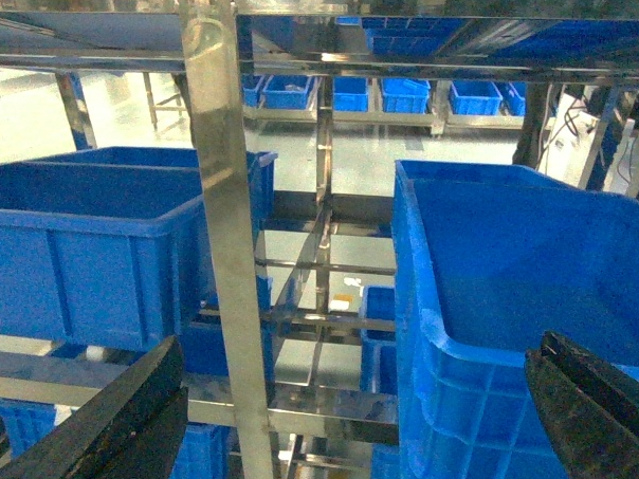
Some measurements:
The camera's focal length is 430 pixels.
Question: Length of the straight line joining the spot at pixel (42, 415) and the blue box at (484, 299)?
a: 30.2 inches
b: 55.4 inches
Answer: a

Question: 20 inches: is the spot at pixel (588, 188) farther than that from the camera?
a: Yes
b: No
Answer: a

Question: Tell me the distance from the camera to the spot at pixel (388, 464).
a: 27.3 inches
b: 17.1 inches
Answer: a

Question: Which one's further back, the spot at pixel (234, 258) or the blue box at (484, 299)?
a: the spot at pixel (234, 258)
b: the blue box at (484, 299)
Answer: b

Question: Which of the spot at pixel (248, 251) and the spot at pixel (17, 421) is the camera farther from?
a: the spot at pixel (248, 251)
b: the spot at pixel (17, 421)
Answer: b

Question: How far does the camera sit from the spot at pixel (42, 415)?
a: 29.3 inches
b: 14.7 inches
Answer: a

